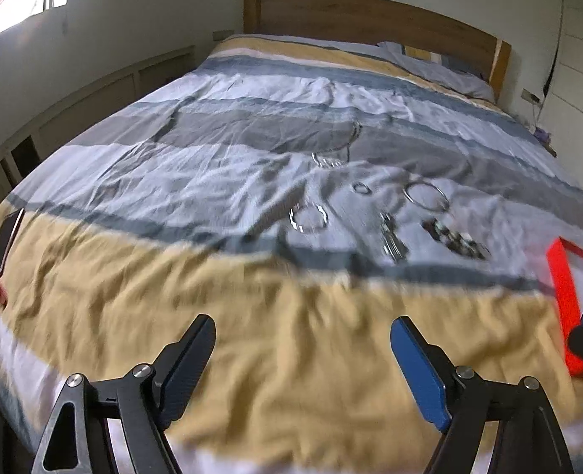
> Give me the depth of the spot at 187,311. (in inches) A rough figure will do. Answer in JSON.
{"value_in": 8}
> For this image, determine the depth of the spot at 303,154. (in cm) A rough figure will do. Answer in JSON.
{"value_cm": 37}
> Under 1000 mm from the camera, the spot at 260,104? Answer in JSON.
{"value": true}
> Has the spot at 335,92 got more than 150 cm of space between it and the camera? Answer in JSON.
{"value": false}
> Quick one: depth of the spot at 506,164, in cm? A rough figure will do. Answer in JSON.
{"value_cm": 44}
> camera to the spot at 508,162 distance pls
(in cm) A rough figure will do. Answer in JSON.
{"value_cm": 45}
